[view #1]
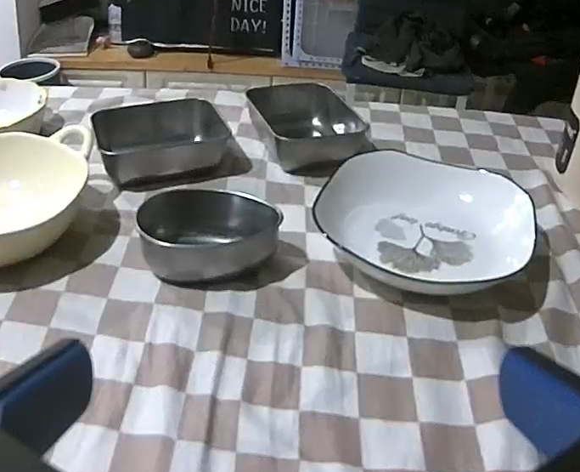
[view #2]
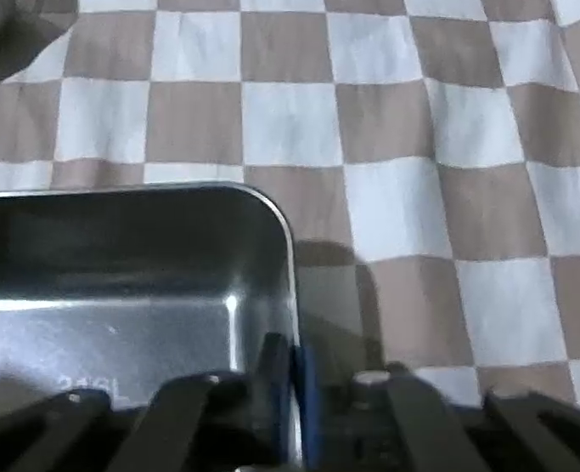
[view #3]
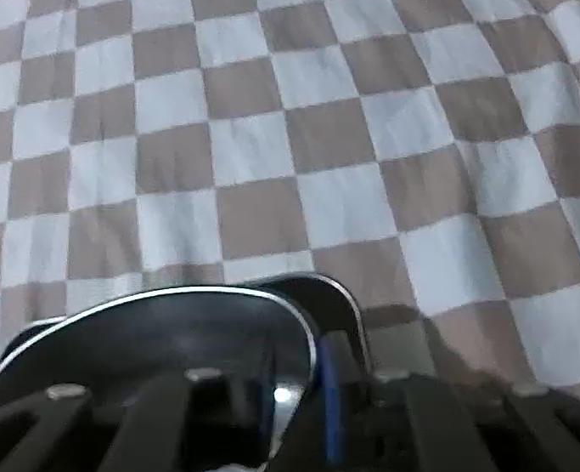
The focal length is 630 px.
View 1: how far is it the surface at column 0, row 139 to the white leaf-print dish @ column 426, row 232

41.9cm

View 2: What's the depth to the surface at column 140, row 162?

23.6cm

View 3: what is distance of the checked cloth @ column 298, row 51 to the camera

32.3cm

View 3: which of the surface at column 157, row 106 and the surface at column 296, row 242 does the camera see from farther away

the surface at column 157, row 106

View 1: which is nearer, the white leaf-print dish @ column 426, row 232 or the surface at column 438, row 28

the white leaf-print dish @ column 426, row 232

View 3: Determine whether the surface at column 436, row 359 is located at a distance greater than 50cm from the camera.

no

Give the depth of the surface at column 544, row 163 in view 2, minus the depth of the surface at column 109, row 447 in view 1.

-12.2cm

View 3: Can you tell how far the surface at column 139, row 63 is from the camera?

33.7cm

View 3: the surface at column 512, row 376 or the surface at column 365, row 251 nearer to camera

the surface at column 512, row 376

